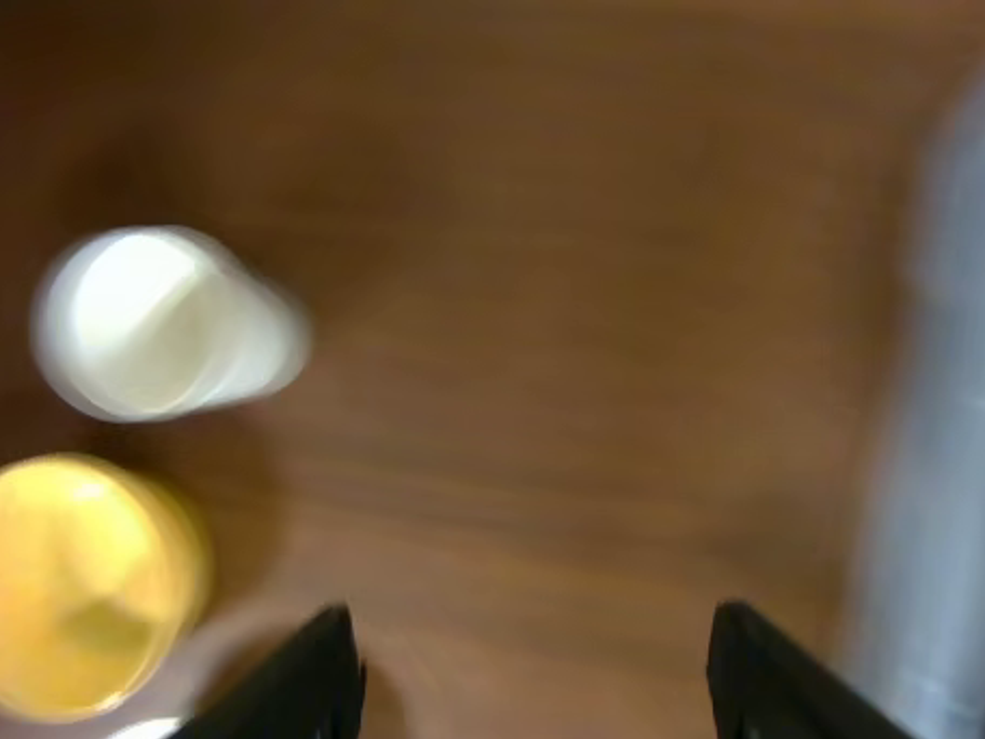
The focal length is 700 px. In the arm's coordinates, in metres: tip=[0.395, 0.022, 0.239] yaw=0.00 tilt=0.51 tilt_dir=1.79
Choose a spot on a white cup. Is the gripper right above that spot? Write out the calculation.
White cup: pixel (167, 336)
Going straight down, the gripper lands at: (603, 482)
Error right in the picture ≈ -0.209 m
Error up in the picture ≈ 0.069 m
Picture right, in the arm's axes = (cos(yaw), sin(yaw)) = (cos(0.00), sin(0.00)) = (1.000, 0.000)
Picture up, in the arm's axes = (-sin(yaw), cos(yaw)) = (0.000, 1.000)
Move = error right * picture right + error up * picture up = -0.209 * (1.000, 0.000) + 0.069 * (0.000, 1.000) = (-0.209, 0.069) m
New position = tip + move = (0.395, 0.022) + (-0.209, 0.069) = (0.186, 0.091) m
Distance to move = sqrt((-0.209)^2 + 0.069^2) = 0.220 m
Lined up (within 0.02 m)? 0.220 >= 0.02, so no
